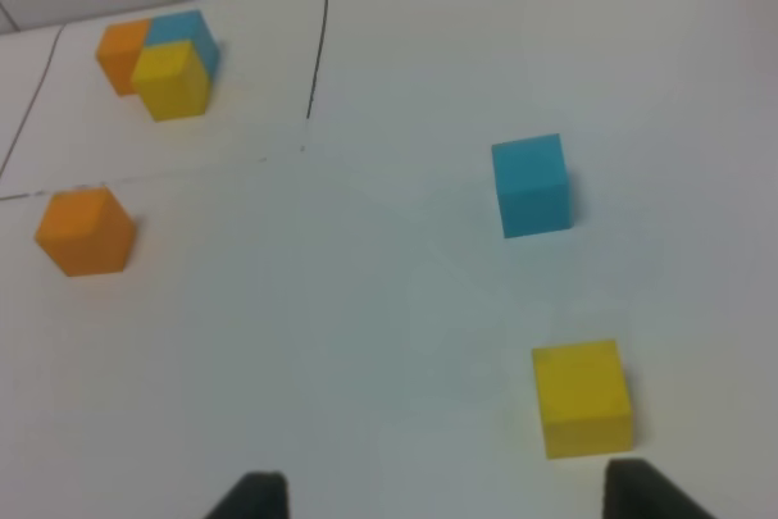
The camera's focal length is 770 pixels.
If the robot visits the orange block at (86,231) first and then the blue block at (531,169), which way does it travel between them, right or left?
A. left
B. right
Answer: B
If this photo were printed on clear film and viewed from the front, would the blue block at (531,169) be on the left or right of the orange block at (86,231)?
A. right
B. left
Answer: A
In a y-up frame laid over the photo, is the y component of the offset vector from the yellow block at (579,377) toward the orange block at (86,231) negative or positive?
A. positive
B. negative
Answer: A
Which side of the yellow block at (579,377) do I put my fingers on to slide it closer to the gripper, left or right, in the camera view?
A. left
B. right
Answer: B
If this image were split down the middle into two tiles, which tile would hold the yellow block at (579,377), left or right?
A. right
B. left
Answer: A
